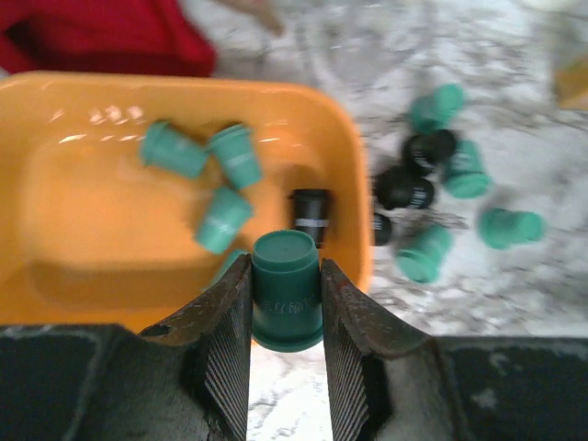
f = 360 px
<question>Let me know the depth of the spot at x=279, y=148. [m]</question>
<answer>0.289</answer>
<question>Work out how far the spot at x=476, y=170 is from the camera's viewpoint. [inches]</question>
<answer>11.4</answer>
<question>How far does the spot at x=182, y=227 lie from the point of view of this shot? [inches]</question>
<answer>10.7</answer>
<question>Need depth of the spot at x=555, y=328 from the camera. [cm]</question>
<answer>31.8</answer>
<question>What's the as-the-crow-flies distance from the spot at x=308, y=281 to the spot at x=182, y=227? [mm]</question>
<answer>166</answer>
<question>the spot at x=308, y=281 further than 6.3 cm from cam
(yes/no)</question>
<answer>Yes.</answer>
